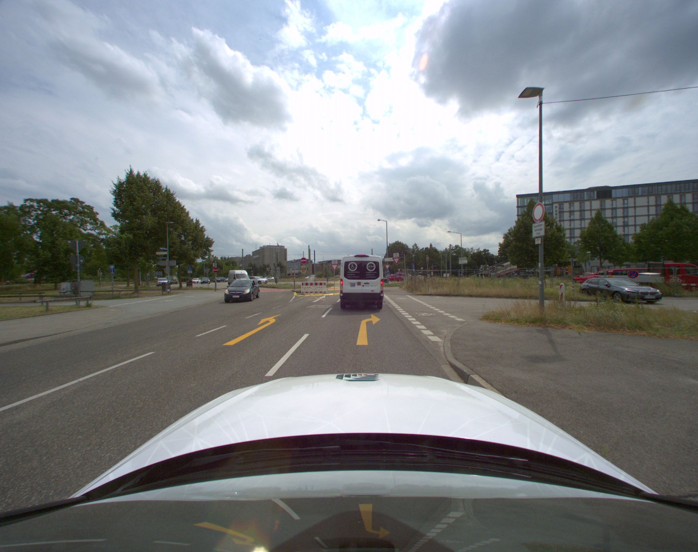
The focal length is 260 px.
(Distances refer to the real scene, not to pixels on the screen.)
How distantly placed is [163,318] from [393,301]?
1158 centimetres

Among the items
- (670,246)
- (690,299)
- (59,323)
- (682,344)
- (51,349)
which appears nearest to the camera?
(682,344)

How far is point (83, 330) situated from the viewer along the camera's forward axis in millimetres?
8806

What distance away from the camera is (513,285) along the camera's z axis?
829 inches

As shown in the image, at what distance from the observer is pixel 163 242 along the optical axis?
27450mm

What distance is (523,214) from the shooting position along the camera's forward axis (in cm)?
4899

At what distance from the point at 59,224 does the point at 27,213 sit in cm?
810

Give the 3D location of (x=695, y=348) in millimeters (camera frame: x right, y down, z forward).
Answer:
(6367, 1361, 4872)

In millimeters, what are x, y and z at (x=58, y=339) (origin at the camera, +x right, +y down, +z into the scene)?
(-8502, 1836, 7511)

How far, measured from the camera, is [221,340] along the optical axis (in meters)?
6.57

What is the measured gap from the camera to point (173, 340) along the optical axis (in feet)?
22.5

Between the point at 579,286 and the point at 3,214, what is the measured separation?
58.6 meters

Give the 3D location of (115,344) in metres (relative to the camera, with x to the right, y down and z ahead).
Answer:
(-6.03, 1.73, 6.59)

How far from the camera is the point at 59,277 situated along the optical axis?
3269 centimetres

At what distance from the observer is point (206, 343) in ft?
20.8

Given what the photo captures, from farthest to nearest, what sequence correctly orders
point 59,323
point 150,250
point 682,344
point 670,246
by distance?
point 670,246 → point 150,250 → point 59,323 → point 682,344

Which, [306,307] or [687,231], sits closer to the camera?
[306,307]

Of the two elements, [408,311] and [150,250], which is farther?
[150,250]

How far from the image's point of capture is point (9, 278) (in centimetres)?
3327

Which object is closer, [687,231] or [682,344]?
[682,344]

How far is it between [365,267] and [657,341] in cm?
843

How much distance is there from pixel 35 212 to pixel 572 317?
199 ft

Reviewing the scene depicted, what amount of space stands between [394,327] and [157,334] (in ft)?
22.6
